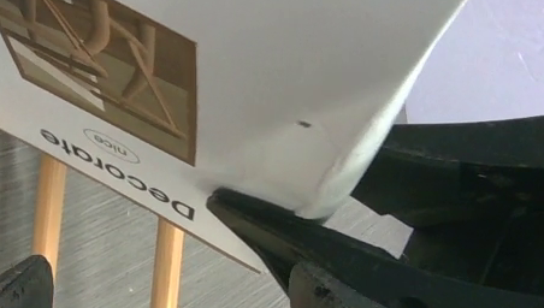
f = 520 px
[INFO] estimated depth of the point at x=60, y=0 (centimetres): 13.1
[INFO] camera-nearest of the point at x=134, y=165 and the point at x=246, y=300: point at x=134, y=165
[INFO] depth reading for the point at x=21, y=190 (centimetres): 29.5
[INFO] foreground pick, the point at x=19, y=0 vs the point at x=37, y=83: point at x=19, y=0
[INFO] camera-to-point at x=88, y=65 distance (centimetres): 15.2
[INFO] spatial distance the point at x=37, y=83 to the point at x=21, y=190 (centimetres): 14.7
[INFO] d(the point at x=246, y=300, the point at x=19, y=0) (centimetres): 37.2
